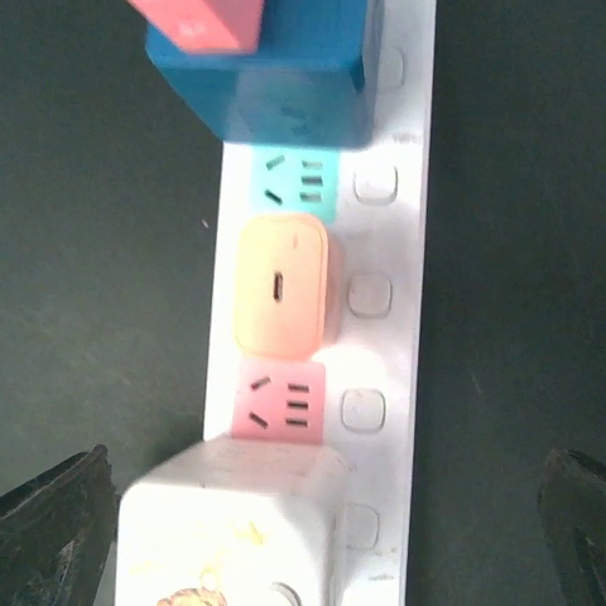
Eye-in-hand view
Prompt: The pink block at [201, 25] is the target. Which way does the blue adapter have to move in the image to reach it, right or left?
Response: left

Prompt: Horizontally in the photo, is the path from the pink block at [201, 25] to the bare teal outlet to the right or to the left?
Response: right

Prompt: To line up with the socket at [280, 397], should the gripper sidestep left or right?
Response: left

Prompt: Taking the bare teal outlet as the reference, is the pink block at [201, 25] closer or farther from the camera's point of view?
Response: closer

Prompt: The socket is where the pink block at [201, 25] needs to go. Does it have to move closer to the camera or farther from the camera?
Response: farther

